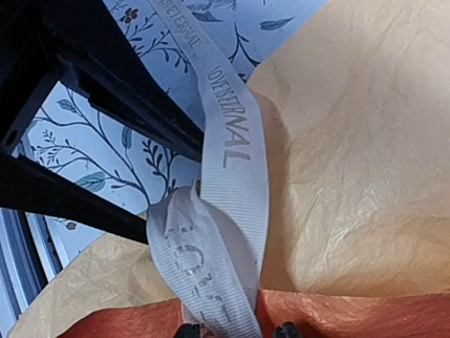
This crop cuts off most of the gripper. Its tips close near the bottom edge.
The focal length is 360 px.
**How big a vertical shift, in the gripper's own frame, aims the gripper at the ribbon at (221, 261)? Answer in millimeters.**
Up: 16 mm.

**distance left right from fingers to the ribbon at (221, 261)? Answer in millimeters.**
Left: 4 mm.

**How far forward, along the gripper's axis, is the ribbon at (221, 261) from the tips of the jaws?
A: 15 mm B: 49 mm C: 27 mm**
A

